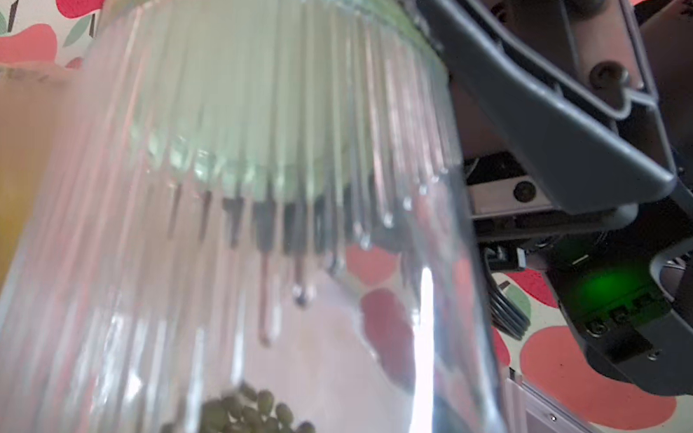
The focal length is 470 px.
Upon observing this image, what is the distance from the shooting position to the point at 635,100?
10.8 centimetres

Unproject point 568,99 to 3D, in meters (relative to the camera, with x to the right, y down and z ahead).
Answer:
(0.041, -0.022, 0.103)

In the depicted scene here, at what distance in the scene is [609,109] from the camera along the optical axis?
0.106 m

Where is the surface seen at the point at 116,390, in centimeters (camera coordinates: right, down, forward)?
(-2.7, 1.9, 5.3)

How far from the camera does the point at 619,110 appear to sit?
106 mm

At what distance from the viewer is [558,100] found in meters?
0.101

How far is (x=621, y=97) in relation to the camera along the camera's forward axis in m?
0.107

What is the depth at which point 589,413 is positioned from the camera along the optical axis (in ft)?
2.851

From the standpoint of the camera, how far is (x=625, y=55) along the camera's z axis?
10.9cm

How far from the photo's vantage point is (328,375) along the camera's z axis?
62mm

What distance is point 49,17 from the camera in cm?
58.7
